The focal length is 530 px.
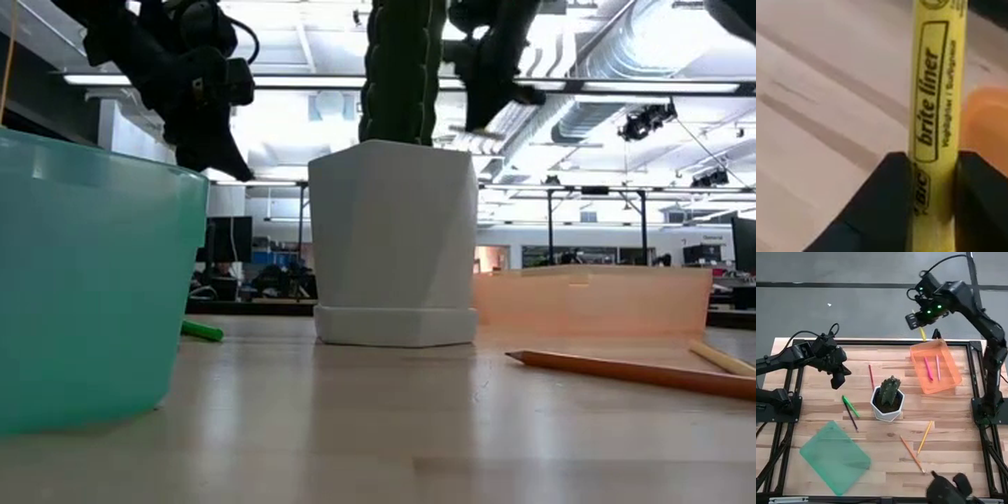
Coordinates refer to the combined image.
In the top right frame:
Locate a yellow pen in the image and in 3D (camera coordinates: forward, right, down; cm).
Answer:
[937, 38], at (9.2, 1.0, -1.6)

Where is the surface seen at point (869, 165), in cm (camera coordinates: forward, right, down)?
(39.4, -0.9, 2.9)

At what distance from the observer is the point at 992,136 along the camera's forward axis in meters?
0.378

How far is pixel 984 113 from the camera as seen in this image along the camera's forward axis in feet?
1.240

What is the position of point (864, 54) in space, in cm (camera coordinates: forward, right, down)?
(39.2, -1.3, -5.5)

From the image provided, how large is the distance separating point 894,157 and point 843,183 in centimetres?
29.8

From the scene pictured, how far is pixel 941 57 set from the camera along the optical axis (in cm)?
9.2

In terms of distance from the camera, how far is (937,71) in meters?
0.093

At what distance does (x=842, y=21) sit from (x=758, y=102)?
0.298ft

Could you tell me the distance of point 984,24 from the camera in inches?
14.74

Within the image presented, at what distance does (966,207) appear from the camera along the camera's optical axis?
0.301 feet

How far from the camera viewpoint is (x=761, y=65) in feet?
1.333

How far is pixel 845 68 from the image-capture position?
395mm
